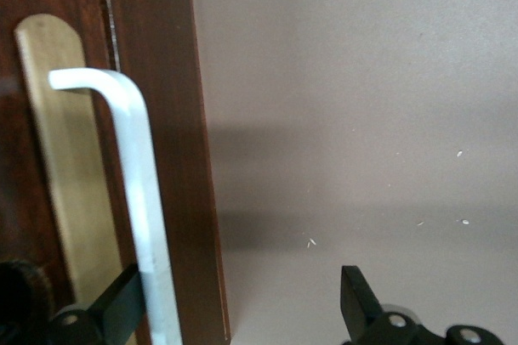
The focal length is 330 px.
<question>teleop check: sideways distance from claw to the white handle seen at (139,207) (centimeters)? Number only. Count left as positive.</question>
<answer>+3.8</answer>
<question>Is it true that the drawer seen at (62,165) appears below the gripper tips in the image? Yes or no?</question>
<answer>No.</answer>
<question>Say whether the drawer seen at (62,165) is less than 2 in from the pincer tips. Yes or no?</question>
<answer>No.</answer>
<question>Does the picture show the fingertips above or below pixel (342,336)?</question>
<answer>Above.</answer>
